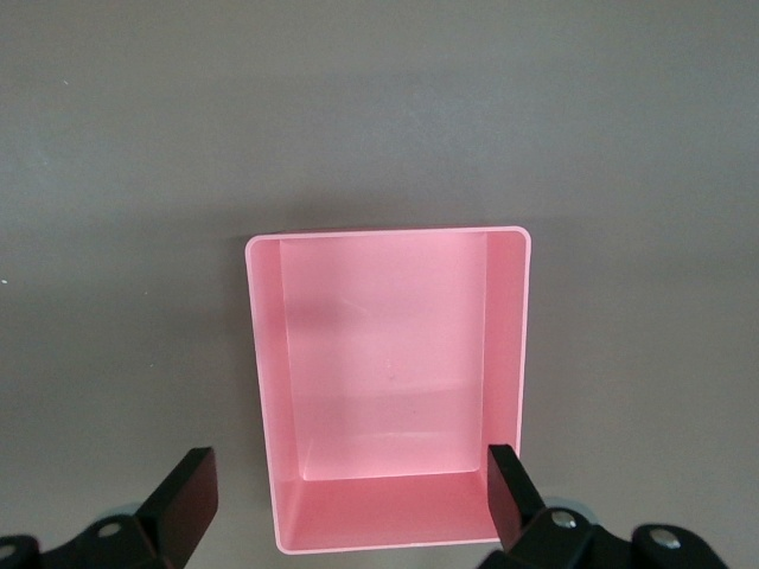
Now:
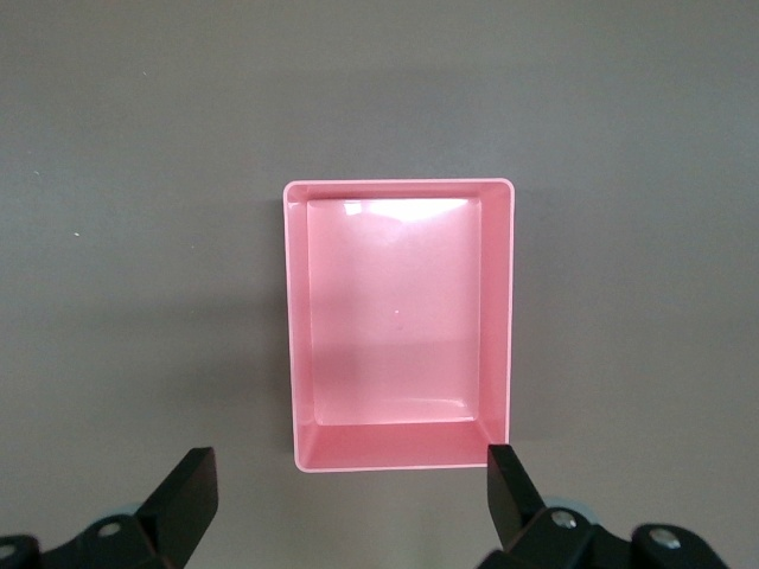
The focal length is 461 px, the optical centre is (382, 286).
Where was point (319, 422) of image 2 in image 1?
[303, 477]
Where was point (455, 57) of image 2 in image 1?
[458, 56]
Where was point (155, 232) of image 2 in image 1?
[100, 278]
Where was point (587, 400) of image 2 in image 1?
[600, 445]
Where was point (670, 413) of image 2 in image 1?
[689, 455]
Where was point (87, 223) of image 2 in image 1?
[14, 268]
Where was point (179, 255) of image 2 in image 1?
[131, 303]
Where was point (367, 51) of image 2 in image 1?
[346, 50]
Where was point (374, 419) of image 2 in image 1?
[365, 472]
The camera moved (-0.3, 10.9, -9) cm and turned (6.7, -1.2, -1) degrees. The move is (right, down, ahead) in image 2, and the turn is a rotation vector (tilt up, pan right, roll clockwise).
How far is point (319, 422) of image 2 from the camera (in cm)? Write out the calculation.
Match in image 1: (303, 477)
Lens distortion: small
Corrected for the turn = (303, 477) rotated by (-6.7, 1.2, 1) degrees = (305, 541)
Parallax in y = 541 - 422 = 119 px
Pixels from centre = 541 - 286 = 255 px
Depth = (focal length × move down - pixels from centre × move ahead) / parallax = (461 × 10.9 - 255 × (-9)) / 119 = (5024.9 - (-2295)) / 119 = 7319.9 / 119 = 61.5 cm
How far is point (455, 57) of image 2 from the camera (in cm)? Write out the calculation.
Match in image 1: (458, 56)
Lens distortion: small
Corrected for the turn = (458, 56) rotated by (-6.7, 1.2, 1) degrees = (467, 121)
Parallax in y = 121 - 57 = 64 px
Pixels from centre = 121 - 286 = -165 px
Depth = (focal length × move down - pixels from centre × move ahead) / parallax = (461 × 10.9 - (-165) × (-9)) / 64 = (5024.9 - 1485) / 64 = 3539.9 / 64 = 55.3 cm
